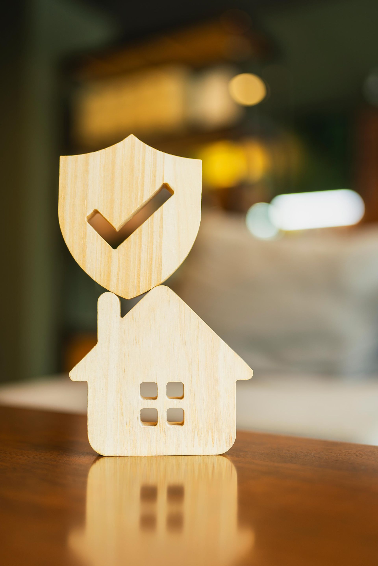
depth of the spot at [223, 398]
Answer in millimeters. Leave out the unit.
313
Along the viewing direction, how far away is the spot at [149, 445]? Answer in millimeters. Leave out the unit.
308
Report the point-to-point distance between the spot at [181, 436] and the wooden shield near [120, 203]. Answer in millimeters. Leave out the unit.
102
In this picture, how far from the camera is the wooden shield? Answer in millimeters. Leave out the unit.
324
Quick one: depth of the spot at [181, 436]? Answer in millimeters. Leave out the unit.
310
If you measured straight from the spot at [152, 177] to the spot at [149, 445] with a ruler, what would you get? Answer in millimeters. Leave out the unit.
114
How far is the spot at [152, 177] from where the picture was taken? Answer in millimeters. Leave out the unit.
325
